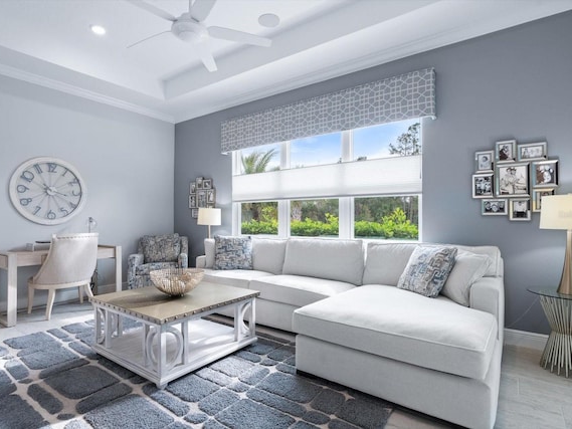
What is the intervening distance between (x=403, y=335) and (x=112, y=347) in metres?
2.11

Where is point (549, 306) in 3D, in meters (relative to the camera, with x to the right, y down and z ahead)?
(1.87, 0.66, 2.34)

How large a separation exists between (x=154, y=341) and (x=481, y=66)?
12.1 ft

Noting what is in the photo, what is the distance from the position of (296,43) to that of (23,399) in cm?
366

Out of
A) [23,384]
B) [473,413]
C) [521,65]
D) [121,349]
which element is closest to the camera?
[473,413]

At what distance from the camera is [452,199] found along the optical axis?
3.10 m

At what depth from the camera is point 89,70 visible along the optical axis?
147 inches

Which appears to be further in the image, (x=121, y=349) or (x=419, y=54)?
(x=419, y=54)

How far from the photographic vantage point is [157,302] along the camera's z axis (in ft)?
7.46

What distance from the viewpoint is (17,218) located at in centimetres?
367

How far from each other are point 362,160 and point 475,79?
1269 mm

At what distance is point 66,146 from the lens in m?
4.10

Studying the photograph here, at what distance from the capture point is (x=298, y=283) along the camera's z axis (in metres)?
3.01

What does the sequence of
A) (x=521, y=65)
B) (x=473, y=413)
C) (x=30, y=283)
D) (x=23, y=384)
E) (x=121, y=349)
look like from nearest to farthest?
(x=473, y=413)
(x=23, y=384)
(x=121, y=349)
(x=521, y=65)
(x=30, y=283)

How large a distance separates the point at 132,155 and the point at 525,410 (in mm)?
5202

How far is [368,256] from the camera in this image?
10.4ft

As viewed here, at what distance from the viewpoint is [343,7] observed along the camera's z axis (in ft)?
9.90

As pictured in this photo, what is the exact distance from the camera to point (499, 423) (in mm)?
1721

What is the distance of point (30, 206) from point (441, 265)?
4.50 metres

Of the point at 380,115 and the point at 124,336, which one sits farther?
the point at 380,115

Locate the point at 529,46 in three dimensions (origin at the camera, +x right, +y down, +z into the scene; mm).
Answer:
(2044, -1413, 2769)

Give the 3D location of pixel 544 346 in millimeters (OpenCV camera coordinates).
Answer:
(2115, 1081, 2704)

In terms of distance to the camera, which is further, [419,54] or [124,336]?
[419,54]
